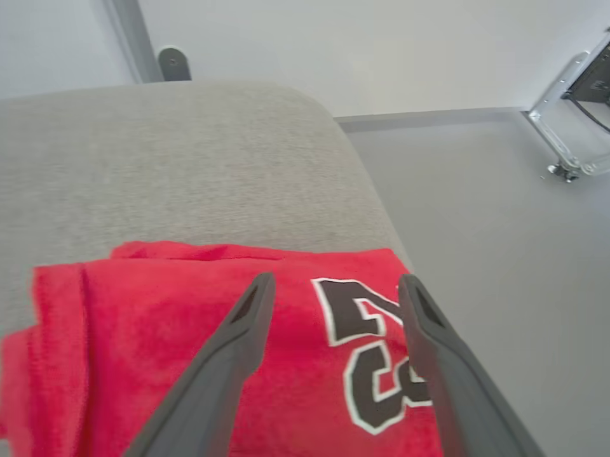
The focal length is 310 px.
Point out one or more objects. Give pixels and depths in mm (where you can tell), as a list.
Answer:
- floor [530,254]
- garment [136,331]: 153 mm

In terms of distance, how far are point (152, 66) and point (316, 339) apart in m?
0.572

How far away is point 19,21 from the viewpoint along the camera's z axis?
14.95 inches

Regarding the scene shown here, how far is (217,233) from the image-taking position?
0.768 ft

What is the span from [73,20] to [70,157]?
0.272 metres

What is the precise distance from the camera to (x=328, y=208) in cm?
26.7

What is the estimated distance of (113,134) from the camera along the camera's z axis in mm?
275

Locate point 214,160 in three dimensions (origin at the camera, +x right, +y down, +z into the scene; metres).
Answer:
(-0.078, -0.059, 0.277)

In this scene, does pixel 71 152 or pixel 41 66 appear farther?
pixel 41 66

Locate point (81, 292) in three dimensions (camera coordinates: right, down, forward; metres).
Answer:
(-0.111, 0.032, 0.163)

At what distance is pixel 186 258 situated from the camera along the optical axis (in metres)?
0.199

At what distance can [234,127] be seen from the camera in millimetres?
307

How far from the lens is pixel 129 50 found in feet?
1.580

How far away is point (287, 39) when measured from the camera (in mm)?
581

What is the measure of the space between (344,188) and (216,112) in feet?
0.490

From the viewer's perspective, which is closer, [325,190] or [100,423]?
[100,423]

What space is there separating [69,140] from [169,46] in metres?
0.357

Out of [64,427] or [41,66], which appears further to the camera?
[41,66]
